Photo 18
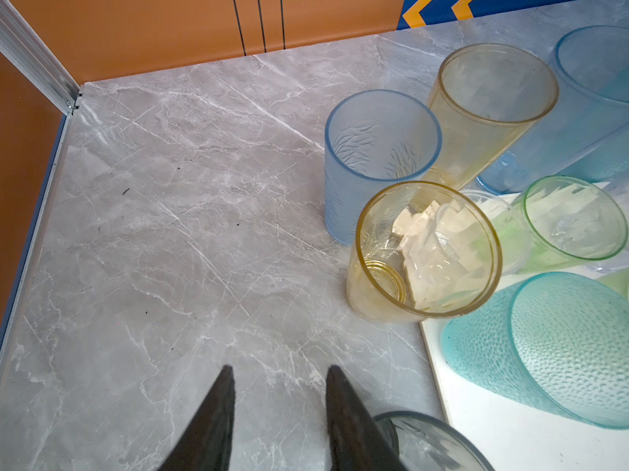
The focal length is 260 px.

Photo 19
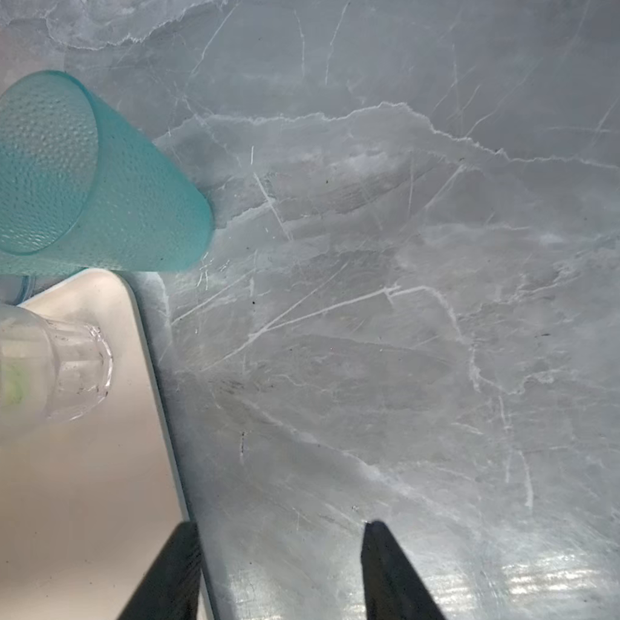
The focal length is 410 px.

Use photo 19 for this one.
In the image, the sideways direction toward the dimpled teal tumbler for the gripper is left.
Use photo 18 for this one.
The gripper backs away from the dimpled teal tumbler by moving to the left.
